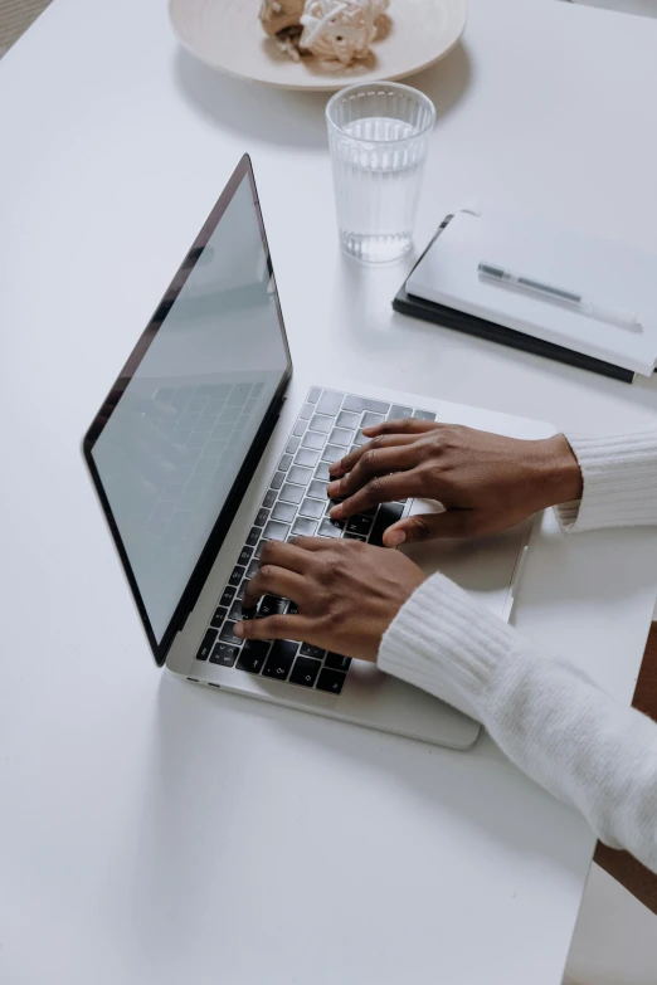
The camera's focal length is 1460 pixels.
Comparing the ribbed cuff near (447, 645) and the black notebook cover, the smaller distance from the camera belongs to the ribbed cuff.
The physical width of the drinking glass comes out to 70 mm.
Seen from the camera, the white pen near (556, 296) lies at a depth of 1075 mm.
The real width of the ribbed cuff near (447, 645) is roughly 68 mm.
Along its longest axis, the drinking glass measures 140 mm.
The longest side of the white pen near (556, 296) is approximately 127 mm.
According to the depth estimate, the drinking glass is 1099 mm from the camera.
